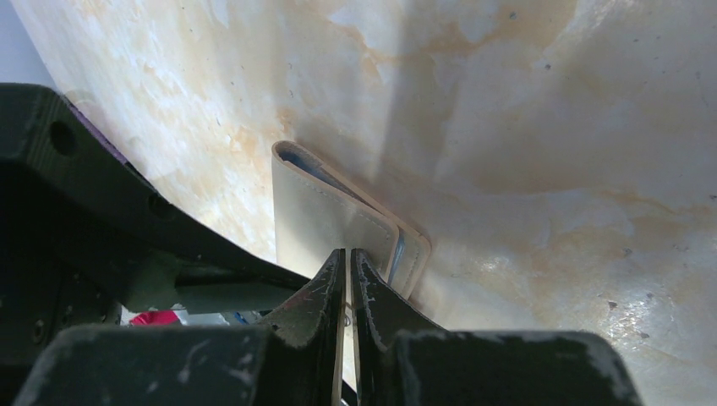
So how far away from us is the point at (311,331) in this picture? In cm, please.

7.0 centimeters.

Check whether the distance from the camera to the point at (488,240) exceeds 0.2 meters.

No.

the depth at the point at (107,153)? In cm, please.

9.3 centimeters.

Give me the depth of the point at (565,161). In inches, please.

3.5 inches.

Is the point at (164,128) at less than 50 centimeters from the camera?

Yes.

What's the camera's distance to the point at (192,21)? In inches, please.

7.0 inches.

